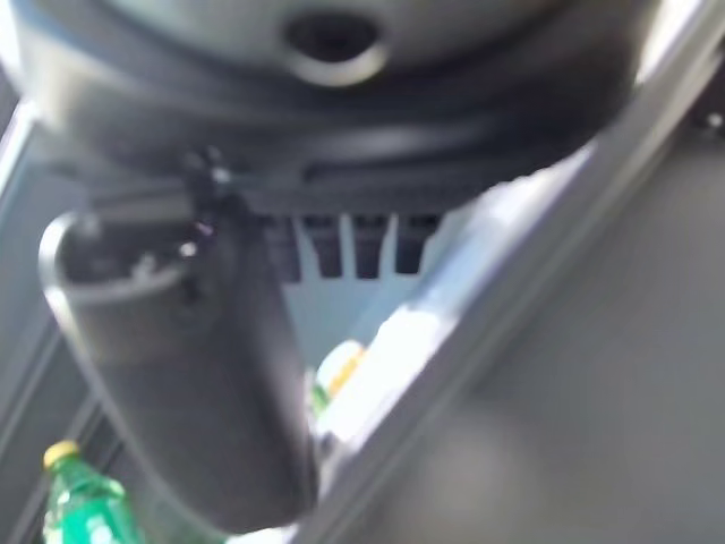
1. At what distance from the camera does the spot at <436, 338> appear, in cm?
~13.5cm
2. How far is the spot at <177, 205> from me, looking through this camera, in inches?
~2.1in
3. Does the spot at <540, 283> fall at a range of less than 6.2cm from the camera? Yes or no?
No
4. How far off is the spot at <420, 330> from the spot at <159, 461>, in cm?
~10.1cm
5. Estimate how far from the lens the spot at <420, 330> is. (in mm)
~144mm
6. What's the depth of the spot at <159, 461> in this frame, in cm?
~6.9cm
